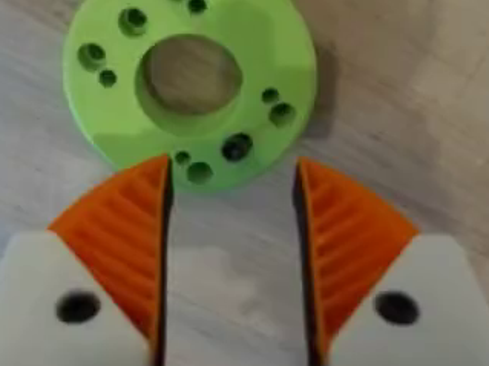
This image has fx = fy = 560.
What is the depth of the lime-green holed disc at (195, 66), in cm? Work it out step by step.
Physical size ≈ 8.7 cm
Edge pixels: (69, 28), (313, 102)
Apparent size = √((313 - 69)² + (102 - 28)²) = 255 px
Distance = focal length × physical size / apparent size = 560 × 8.7 / 255 = 19.1 cm
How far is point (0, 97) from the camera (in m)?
0.221
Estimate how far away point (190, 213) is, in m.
0.246
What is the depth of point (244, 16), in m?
0.185
